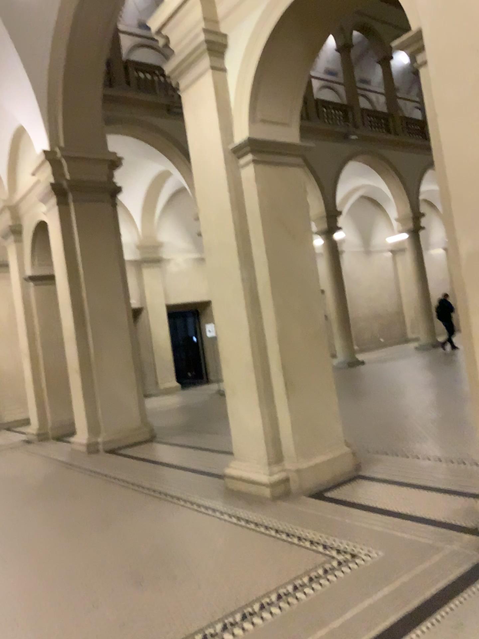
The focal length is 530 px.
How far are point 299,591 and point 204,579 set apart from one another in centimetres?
66

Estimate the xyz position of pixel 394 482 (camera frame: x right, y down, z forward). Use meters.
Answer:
(1.38, 1.50, 4.73)

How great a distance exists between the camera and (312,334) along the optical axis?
487cm

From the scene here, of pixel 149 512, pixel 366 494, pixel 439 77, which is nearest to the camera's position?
pixel 439 77

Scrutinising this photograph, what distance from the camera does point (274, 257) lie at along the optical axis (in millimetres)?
4879

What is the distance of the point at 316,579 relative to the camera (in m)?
3.18

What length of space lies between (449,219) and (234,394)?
2.51 metres

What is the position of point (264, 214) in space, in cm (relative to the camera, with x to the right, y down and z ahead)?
(24, -90, 490)

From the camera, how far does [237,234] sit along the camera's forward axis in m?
4.92

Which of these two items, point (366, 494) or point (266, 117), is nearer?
point (366, 494)

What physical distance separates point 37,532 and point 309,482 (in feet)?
8.10

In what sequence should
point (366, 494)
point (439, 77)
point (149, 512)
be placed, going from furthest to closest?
point (149, 512), point (366, 494), point (439, 77)

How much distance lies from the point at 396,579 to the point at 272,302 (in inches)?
97.6

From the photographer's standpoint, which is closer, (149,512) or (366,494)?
(366,494)

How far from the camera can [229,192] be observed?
4906 mm

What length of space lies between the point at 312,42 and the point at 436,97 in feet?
6.72

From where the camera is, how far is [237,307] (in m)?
4.84

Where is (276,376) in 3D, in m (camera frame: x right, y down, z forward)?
(0.34, 0.58, 4.77)

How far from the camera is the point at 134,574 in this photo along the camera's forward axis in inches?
142

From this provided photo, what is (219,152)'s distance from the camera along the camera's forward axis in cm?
494

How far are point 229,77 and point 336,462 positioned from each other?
12.0ft

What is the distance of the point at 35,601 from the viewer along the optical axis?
3410 mm
